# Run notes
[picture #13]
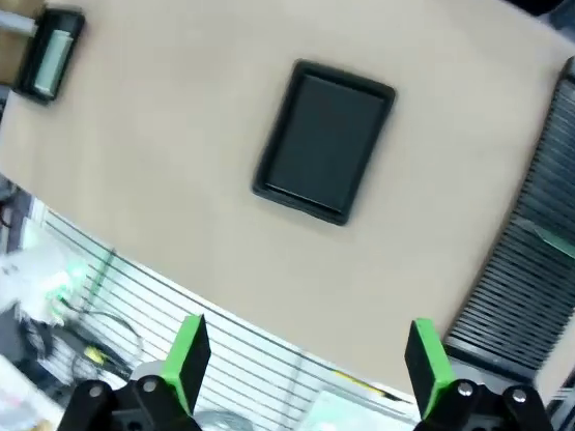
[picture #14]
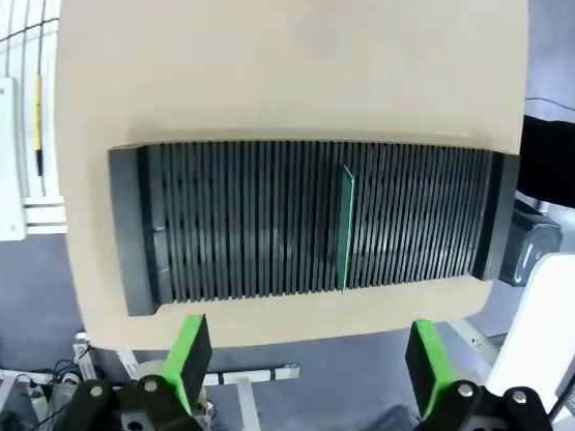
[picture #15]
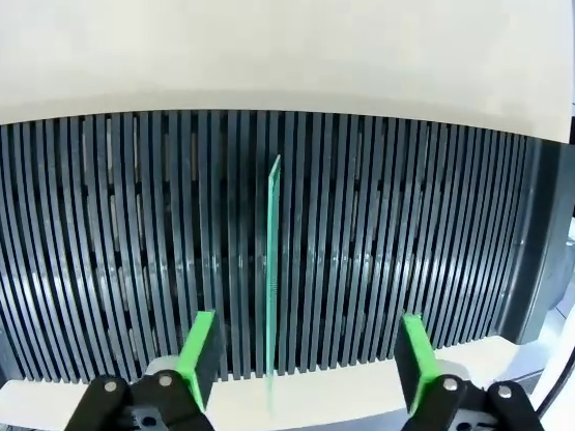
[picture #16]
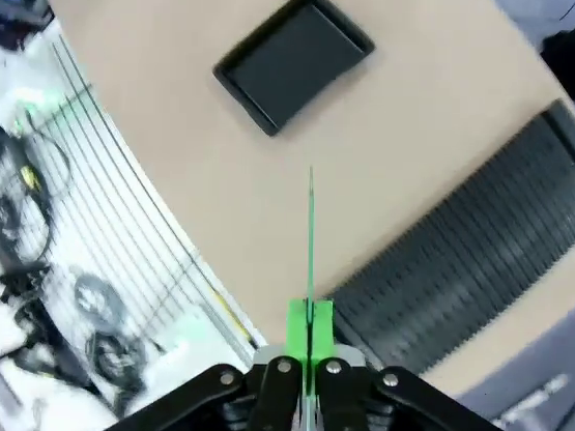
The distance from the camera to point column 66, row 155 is 29.9 in.
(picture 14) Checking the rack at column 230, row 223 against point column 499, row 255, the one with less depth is the rack at column 230, row 223.
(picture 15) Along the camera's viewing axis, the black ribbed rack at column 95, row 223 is 7.6 in out.
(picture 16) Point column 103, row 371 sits 30.1 in from the camera.
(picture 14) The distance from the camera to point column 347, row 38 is 14.8 in.
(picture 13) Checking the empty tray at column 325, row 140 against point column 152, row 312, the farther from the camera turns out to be point column 152, row 312.
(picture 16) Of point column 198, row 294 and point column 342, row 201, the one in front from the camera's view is point column 342, row 201.
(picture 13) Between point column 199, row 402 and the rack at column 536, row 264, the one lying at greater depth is point column 199, row 402.
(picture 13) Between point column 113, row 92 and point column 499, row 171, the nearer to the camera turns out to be point column 499, row 171.
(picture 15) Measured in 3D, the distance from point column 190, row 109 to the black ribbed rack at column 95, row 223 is 3.3 in.
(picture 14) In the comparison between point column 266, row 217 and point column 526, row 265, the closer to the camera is point column 266, row 217.
